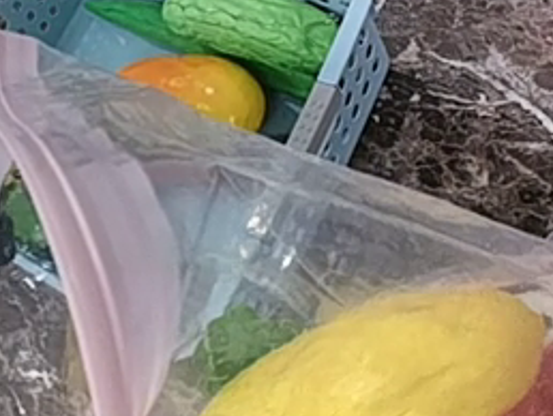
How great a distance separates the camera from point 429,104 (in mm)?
410

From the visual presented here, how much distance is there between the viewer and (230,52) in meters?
0.410

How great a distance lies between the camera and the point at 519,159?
0.379 m

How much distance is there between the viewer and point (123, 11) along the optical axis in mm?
502

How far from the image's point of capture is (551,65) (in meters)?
0.387

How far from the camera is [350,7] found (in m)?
0.350

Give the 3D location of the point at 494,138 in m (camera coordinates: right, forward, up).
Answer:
(0.119, 0.389, 0.035)

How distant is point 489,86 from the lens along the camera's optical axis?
15.69 inches

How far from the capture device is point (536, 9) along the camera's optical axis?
0.400m

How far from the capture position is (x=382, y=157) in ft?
1.351
